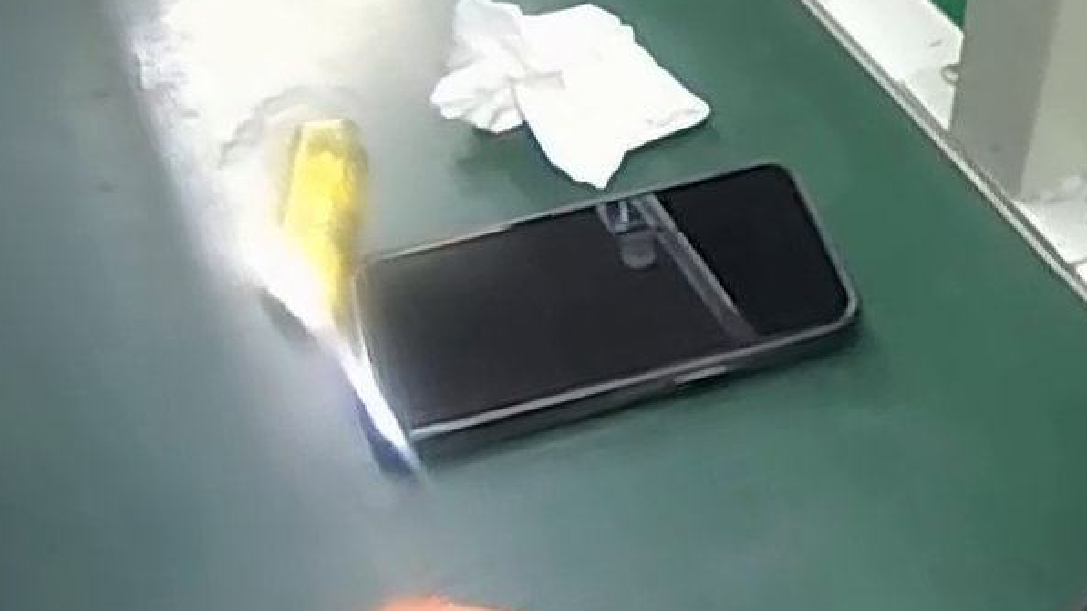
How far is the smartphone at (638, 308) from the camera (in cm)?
42.6
